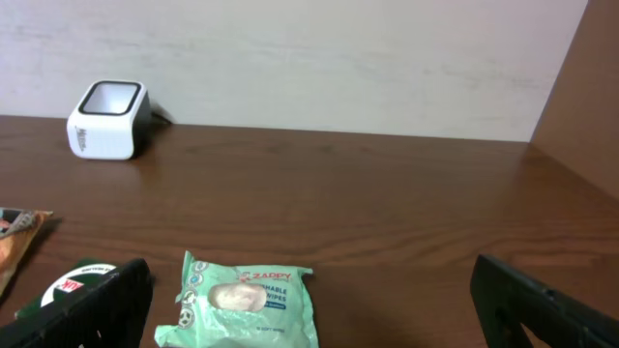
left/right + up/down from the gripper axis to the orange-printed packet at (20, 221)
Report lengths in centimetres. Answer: Left 26.8 centimeters and down 9.1 centimeters
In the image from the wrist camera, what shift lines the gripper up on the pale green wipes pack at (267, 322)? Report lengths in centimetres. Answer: Left 2.9 centimeters and down 12.3 centimeters
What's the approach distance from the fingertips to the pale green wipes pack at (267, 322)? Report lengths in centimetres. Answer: About 9.0 centimeters
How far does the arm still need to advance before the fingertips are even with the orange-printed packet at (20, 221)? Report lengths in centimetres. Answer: About 17.1 centimeters
